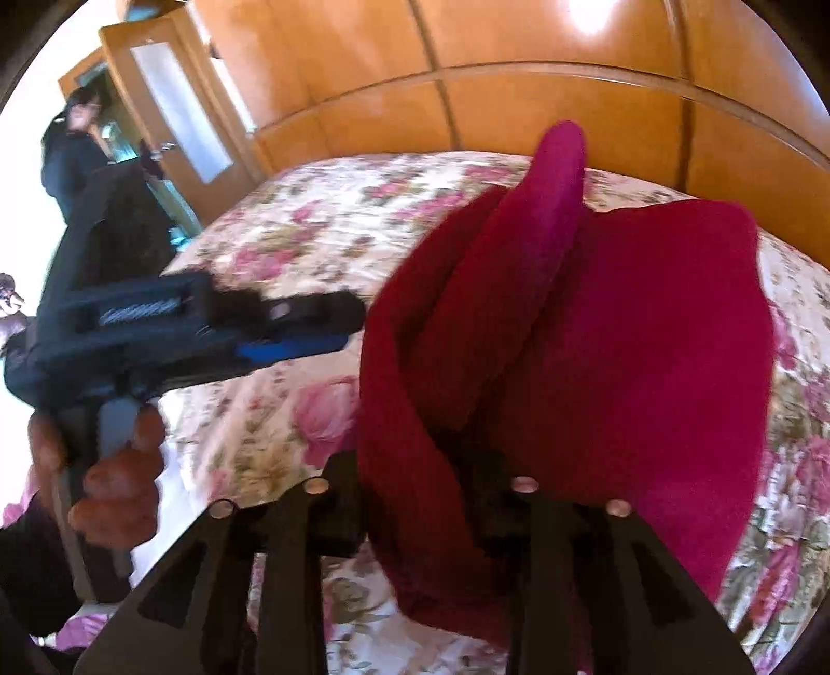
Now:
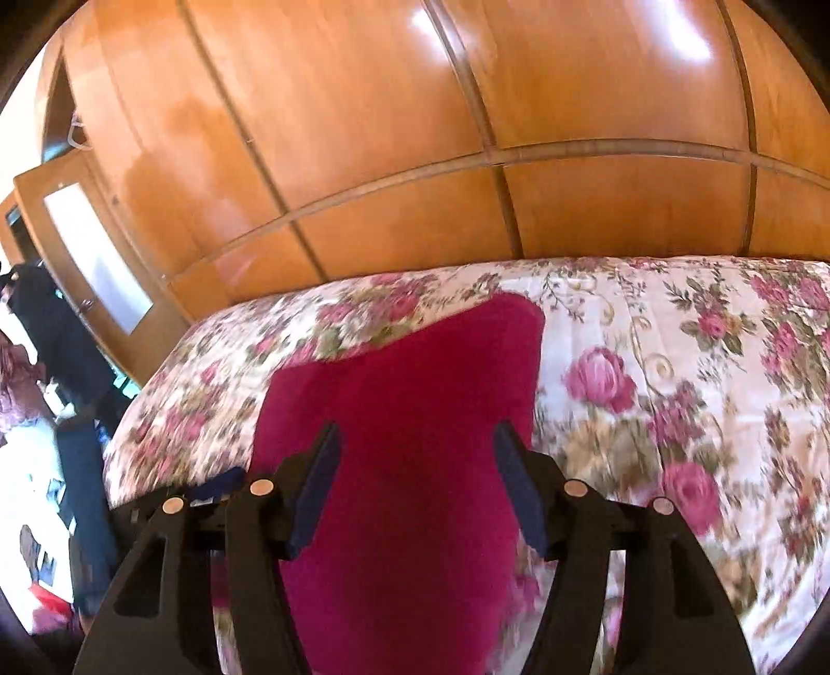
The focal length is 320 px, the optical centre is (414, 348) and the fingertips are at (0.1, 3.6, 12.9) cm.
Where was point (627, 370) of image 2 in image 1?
[792, 333]
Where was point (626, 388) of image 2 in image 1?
[790, 349]
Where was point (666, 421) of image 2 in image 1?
[813, 395]
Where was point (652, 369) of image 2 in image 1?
[807, 343]
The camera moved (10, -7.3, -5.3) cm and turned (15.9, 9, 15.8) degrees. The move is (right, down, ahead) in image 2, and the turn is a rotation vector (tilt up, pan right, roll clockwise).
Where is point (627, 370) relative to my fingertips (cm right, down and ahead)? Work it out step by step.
Same point in image 1: (792, 333)
Lens distortion: too large to triangulate
Depth by eye: about 22.2 cm
Right of the camera: about 17.7 cm
Down from the camera: about 1.8 cm
Offset = (right, down, depth) - fingertips = (17.7, 1.8, 22.2) - (0.1, 3.6, 12.9) = (17.6, -1.8, 9.3) cm
Is that point where the fingertips would close? no
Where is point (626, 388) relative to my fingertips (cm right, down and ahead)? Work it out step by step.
Same point in image 1: (790, 349)
Lens distortion: too large to triangulate
Depth by eye: about 21.2 cm
Right of the camera: about 16.9 cm
Down from the camera: about 3.2 cm
Offset = (right, down, depth) - fingertips = (16.9, 3.2, 21.2) - (0.1, 3.6, 12.9) = (16.8, -0.4, 8.3) cm
Is that point where the fingertips would close? no
